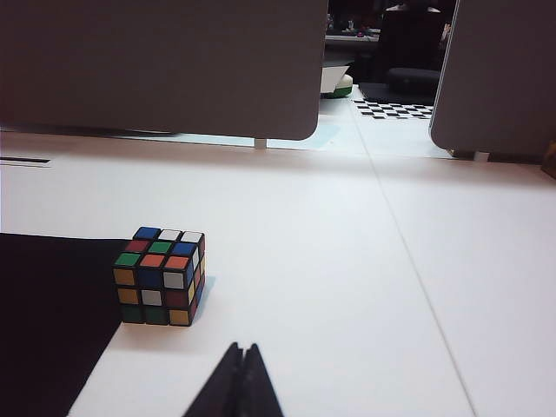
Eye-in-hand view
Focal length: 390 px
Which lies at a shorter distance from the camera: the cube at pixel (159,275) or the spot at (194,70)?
cube at pixel (159,275)
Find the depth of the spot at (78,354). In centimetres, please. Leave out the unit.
29.2
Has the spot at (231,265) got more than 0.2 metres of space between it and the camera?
Yes.
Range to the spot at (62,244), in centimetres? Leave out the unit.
41.8
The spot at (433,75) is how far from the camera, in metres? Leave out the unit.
1.186
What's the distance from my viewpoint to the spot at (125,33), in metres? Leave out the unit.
0.633
